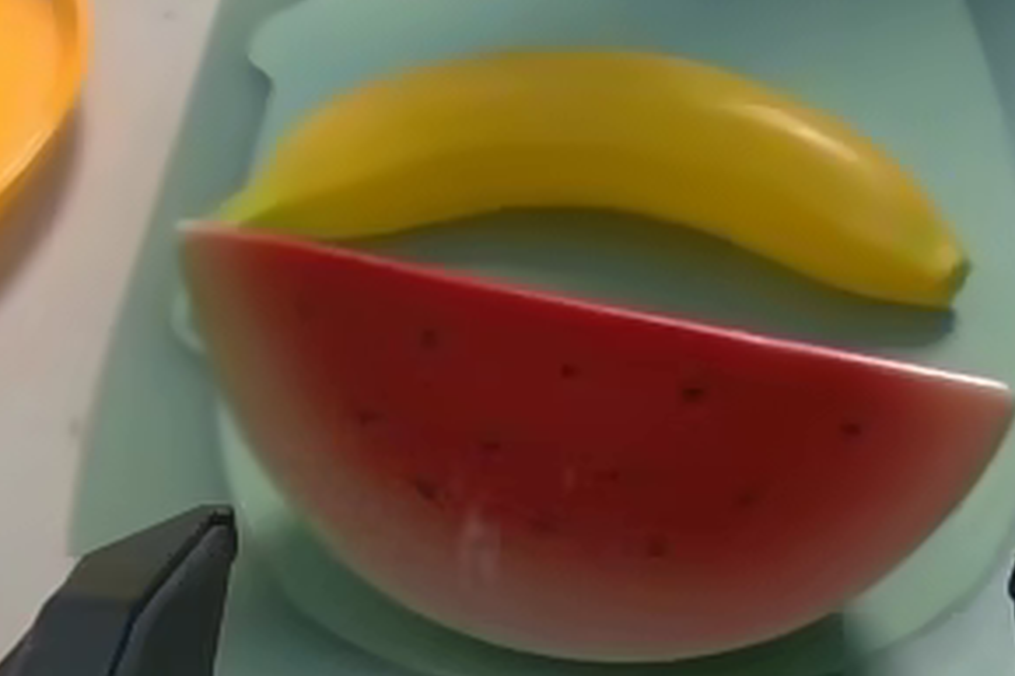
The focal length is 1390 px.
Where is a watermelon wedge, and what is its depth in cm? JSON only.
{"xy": [558, 474], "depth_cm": 21.5}
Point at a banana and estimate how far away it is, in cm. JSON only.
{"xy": [652, 134], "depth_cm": 30.1}
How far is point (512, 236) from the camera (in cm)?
31.8
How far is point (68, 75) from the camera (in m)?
0.35
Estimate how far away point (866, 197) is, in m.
0.29
